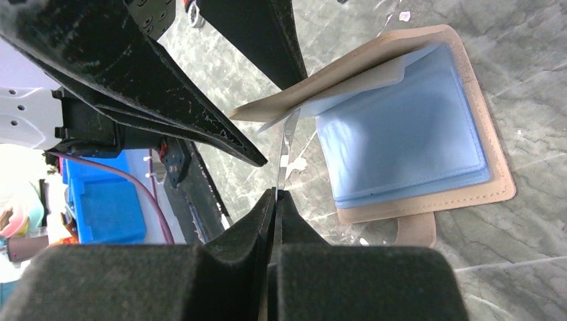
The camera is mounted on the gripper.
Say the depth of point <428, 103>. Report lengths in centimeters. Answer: 15.4 centimeters.
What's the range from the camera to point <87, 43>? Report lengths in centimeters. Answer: 6.3 centimeters.
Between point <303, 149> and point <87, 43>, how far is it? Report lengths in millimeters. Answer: 182 millimeters.
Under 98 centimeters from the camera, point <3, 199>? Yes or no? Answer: No.
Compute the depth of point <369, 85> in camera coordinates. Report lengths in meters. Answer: 0.128 meters.
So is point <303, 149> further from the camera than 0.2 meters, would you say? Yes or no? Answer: Yes.
